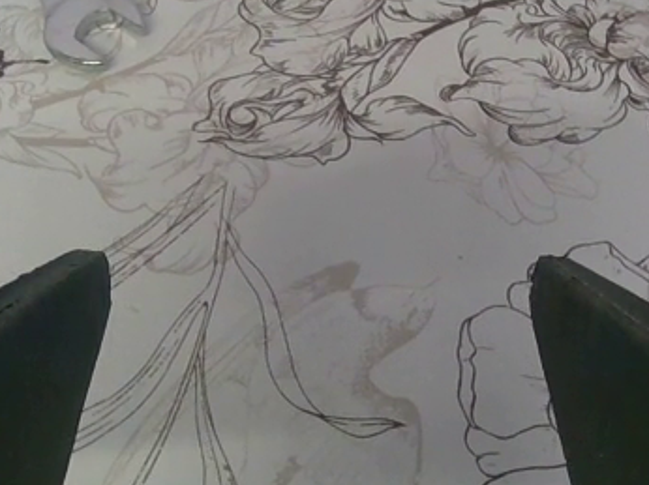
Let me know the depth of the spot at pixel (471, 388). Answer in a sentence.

Its depth is about 21.4cm.

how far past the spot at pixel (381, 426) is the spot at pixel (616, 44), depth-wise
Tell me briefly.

Approximately 5.9cm.

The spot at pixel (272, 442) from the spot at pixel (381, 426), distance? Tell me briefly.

roughly 3.0cm

